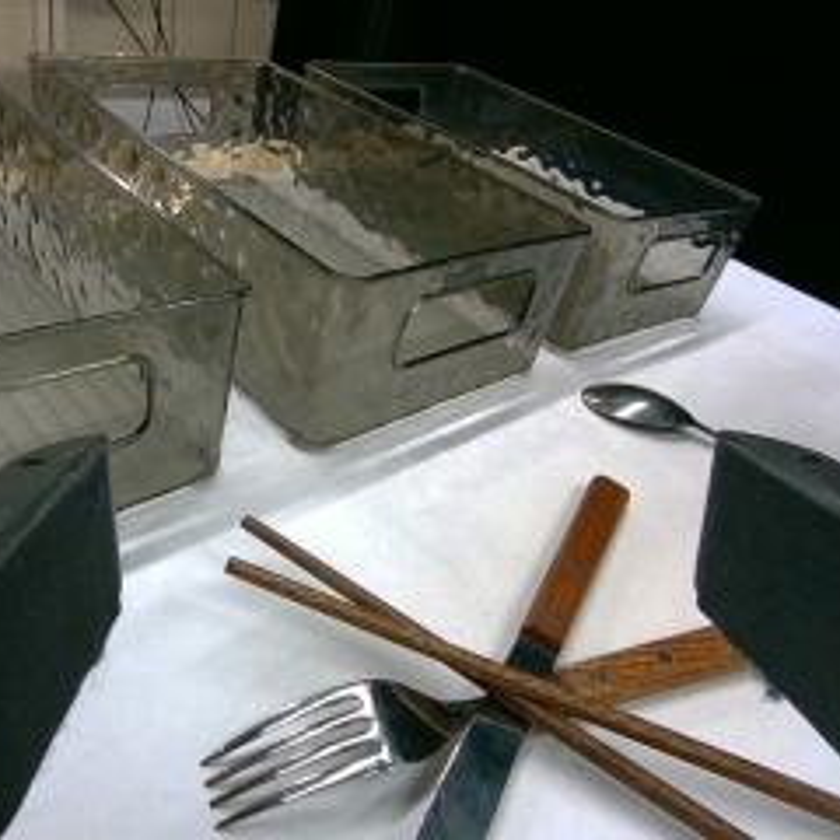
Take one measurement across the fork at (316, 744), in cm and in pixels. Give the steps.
Physical size: about 6.6 cm
Opposite edges: (207, 781), (449, 700)
Apparent size = sqrt((449 - 207)^2 + (781 - 700)^2) = 255 px
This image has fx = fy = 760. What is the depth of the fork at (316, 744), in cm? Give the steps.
Depth = focal length * physical size / apparent size = 760 * 6.6 / 255 = 19.7 cm
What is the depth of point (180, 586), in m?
0.233
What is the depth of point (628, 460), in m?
0.338
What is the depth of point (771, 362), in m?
0.457
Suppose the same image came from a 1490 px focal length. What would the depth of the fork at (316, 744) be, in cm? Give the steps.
Depth = focal length * physical size / apparent size = 1490 * 6.6 / 255 = 38.6 cm
